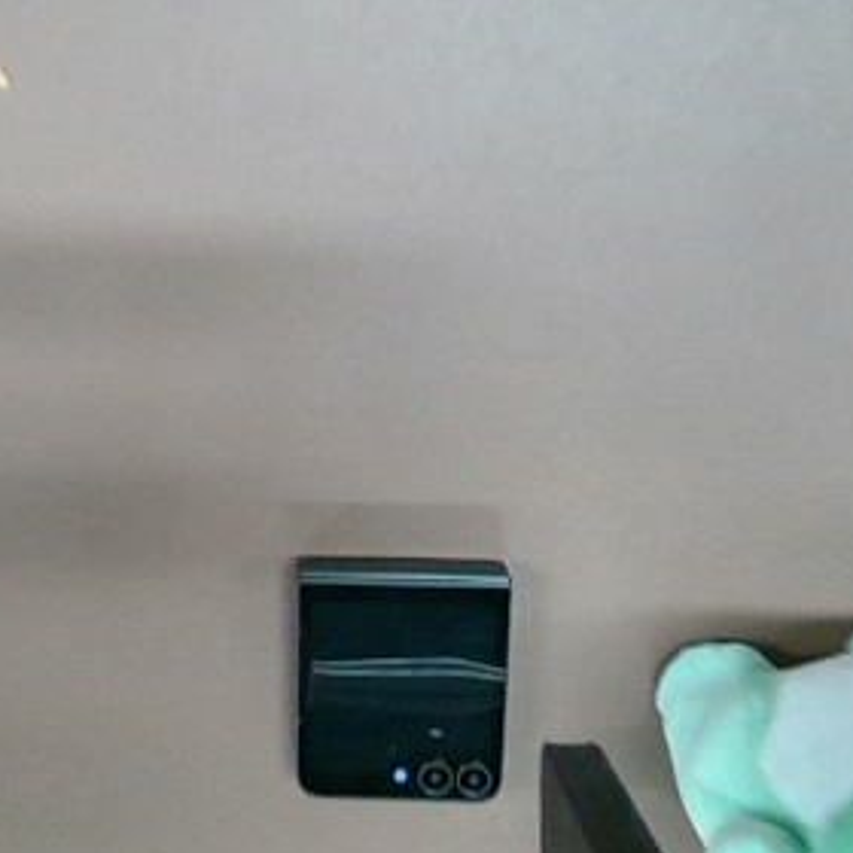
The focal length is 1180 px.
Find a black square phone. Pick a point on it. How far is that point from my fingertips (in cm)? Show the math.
Where the fingertips would meet: pixel (194, 769), depth ~ 16.4 cm
Black square phone: pixel (403, 638), depth ~ 38.7 cm
Ahead = object depth - fingertip depth = 38.7 - 16.4 = 22.3 cm
Right of the fingertips ~ 5.4 cm
Down from the fingertips ~ 3.8 cm
Straight-line distance = sqrt(ahead**2 + right**2 + down**2) = sqrt(22.3**2 + 5.4**2 + 3.8**2) = 23.3 cm
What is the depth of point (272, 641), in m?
0.404
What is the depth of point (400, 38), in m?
0.365
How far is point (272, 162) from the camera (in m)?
0.375
